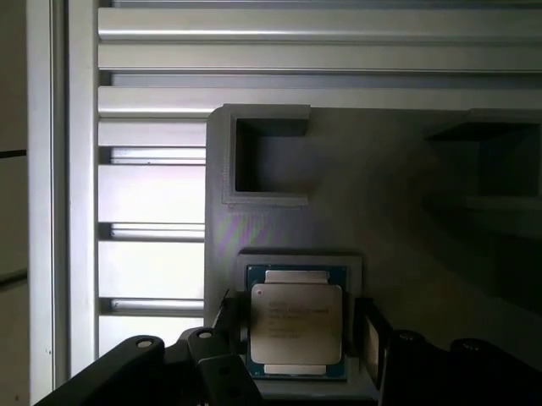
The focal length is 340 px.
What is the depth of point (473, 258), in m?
0.165
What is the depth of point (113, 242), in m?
0.174
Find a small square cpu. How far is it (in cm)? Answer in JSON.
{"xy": [296, 299], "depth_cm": 15.6}
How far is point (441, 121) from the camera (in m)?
0.163
